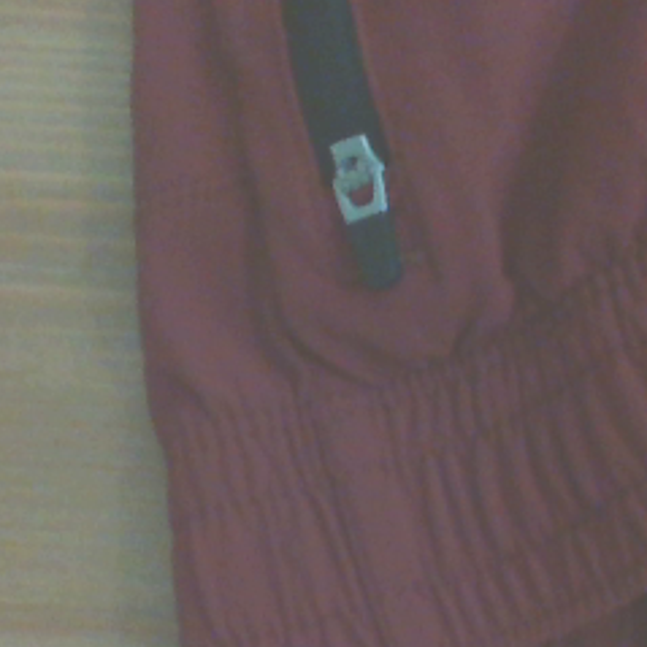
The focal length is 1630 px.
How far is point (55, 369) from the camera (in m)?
0.241
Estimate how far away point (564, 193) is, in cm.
22.7
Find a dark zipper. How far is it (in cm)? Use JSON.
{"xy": [320, 23], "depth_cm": 23.6}
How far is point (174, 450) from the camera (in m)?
0.230
